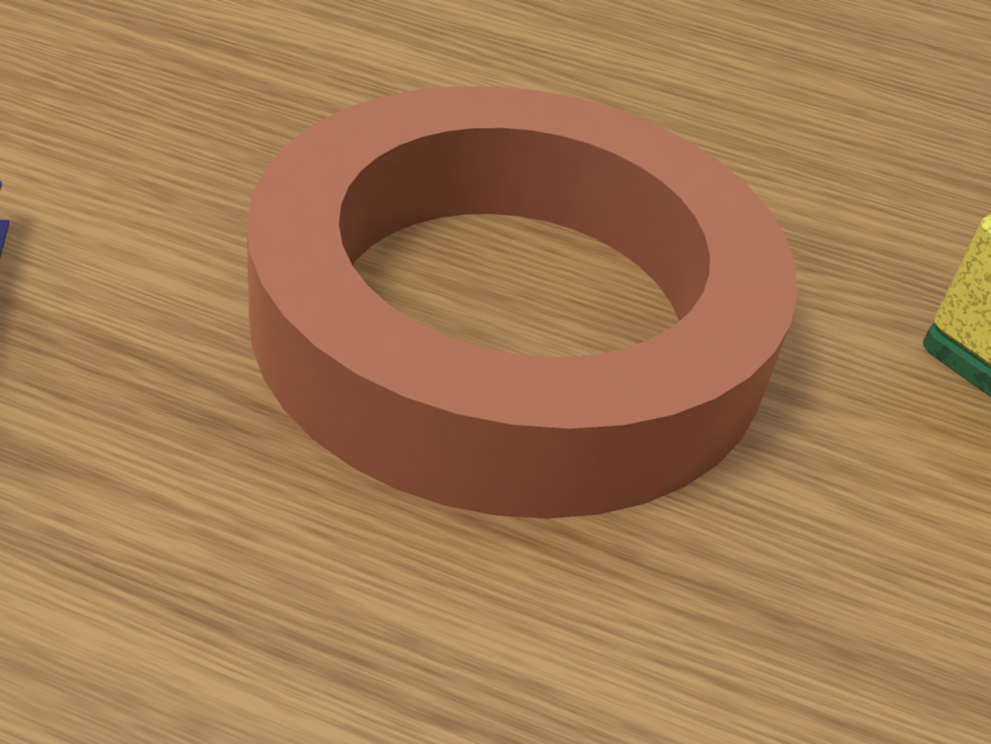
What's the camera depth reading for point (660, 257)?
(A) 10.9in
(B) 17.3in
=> (A)
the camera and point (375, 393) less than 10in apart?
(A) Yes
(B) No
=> (A)
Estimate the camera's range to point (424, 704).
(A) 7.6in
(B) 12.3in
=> (A)
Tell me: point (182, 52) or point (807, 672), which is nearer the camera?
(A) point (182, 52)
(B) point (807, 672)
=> (B)
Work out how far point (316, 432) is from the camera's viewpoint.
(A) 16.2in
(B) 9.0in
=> (B)
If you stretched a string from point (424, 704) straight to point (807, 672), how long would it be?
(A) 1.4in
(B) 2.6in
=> (B)
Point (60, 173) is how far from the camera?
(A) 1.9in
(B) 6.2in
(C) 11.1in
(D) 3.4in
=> (C)
